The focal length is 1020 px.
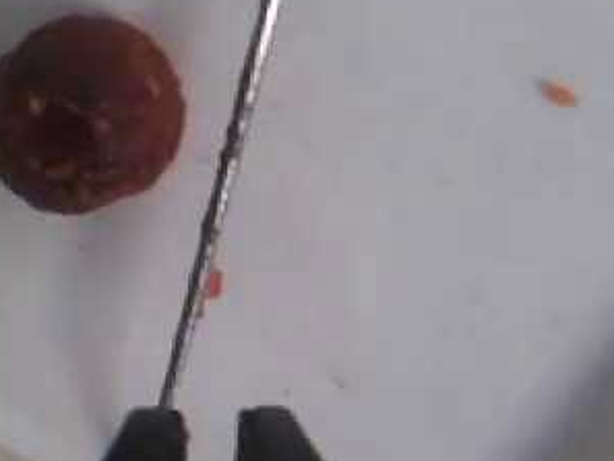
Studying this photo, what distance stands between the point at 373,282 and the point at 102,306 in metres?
0.044

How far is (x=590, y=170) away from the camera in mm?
143

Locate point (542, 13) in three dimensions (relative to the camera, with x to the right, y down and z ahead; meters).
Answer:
(0.031, -0.029, 0.137)

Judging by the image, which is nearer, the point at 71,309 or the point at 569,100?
the point at 569,100

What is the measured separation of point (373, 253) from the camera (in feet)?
0.498

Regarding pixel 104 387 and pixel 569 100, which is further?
pixel 104 387

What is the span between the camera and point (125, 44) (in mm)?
136

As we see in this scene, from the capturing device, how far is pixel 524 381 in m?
0.155

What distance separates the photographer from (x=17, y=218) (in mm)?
159

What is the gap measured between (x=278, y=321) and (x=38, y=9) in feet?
0.195

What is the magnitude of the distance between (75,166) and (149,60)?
1.8cm

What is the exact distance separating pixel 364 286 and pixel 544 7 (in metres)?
0.047

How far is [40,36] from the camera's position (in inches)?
5.27

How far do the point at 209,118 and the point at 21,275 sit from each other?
0.042 metres

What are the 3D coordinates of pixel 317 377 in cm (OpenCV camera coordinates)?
(0.1, 2.3, 16.0)

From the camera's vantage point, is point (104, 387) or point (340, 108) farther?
point (104, 387)

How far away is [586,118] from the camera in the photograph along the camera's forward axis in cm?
14.1

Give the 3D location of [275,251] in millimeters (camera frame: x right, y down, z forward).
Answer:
(-5, 3, 154)

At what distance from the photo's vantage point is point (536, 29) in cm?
13.8

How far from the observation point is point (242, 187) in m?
0.151
